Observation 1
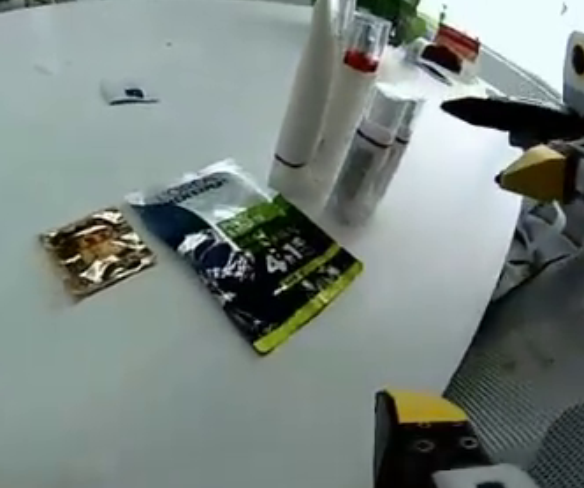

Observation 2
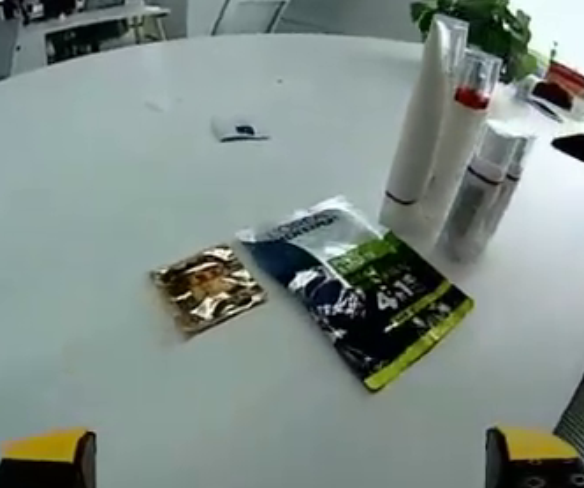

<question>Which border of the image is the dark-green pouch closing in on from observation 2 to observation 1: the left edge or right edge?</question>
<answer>left edge</answer>
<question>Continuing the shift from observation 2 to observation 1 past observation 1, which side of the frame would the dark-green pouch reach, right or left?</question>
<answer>left</answer>
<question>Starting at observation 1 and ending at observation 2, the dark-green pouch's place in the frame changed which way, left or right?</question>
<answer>right</answer>
